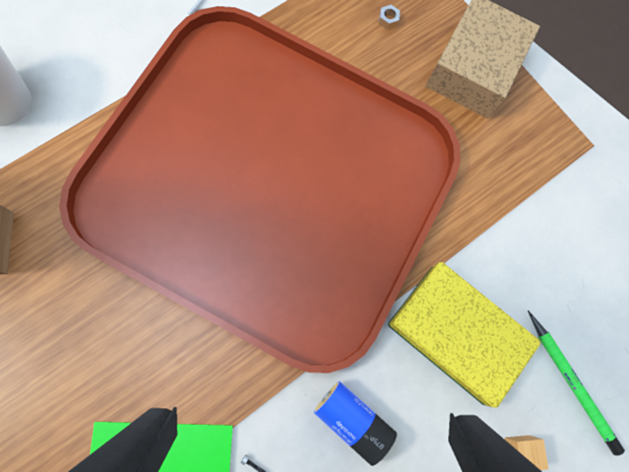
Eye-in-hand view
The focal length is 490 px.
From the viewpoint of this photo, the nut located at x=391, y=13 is 50.3 cm away.
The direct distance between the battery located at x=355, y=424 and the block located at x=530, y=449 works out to 14.5 cm.
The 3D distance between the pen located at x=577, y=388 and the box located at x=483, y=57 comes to 30.7 cm.
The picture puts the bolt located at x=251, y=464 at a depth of 39.5 cm.
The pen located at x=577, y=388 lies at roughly 42.4 cm from the camera.
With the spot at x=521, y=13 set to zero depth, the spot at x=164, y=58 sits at -96.6 cm.
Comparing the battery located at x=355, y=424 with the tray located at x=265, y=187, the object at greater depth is the tray.
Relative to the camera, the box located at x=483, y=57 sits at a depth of 45.5 cm.
